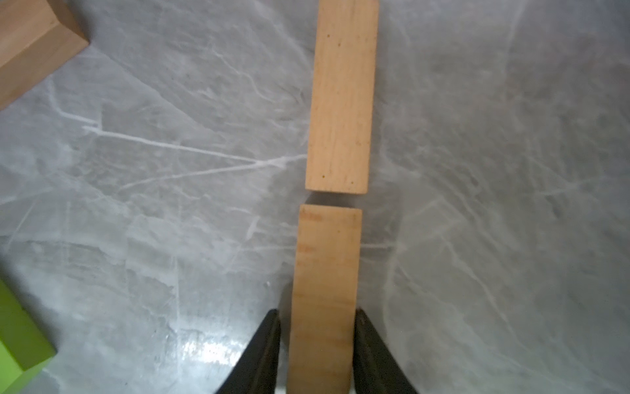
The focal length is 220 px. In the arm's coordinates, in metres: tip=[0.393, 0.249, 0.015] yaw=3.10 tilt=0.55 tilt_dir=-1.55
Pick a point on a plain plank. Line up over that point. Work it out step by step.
Plain plank: pixel (324, 273)
Spot straight below the gripper: (314, 322)
Gap right in the image ≈ 0.003 m
Gap up in the image ≈ 0.022 m
Image right, in the arm's axes = (cos(yaw), sin(yaw)) = (cos(3.10), sin(3.10)) = (-0.999, 0.042)
Image up, in the arm's axes = (-sin(yaw), cos(yaw)) = (-0.042, -0.999)
Move = gap right * image right + gap up * image up = 0.003 * (-0.999, 0.042) + 0.022 * (-0.042, -0.999) = (-0.004, -0.022) m
New position = tip + move = (0.393, 0.249) + (-0.004, -0.022) = (0.389, 0.227) m
Distance to move = sqrt((-0.004)^2 + (-0.022)^2) = 0.022 m
Lined up to begin with (within 0.02 m)? 0.022 >= 0.02, so no
